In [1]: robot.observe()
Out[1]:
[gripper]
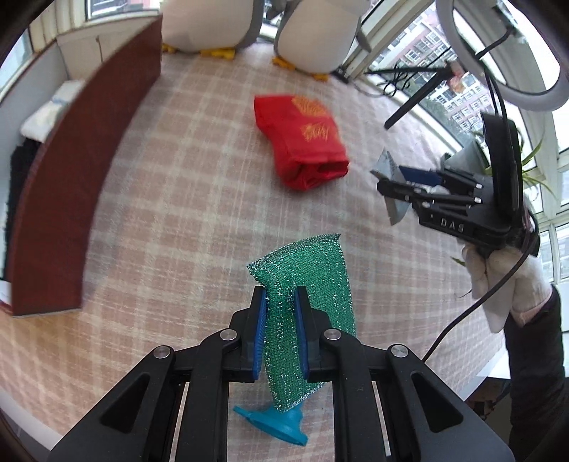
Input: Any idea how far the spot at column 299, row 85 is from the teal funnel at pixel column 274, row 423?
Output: Best guess: 43.1 cm.
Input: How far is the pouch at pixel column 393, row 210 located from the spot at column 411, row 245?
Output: It's about 12.5 cm.
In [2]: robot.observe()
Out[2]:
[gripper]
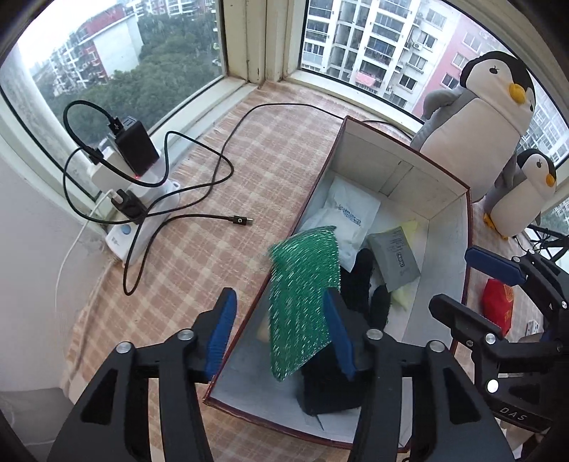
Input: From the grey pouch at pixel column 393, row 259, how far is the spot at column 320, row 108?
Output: Estimated: 30.9 cm.
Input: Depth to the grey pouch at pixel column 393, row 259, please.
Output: Around 24.7 cm.
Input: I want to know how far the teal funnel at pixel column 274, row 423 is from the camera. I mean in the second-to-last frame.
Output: The camera is 13.4 cm from the teal funnel at pixel column 274, row 423.
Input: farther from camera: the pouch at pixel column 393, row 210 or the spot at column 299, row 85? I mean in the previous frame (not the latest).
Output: The spot at column 299, row 85 is further.
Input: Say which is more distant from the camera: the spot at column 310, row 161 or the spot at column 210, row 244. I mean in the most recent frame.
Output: The spot at column 310, row 161 is farther.
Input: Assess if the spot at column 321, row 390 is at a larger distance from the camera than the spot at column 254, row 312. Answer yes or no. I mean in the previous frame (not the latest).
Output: yes
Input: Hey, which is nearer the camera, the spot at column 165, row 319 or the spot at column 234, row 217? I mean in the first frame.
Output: The spot at column 165, row 319 is in front.
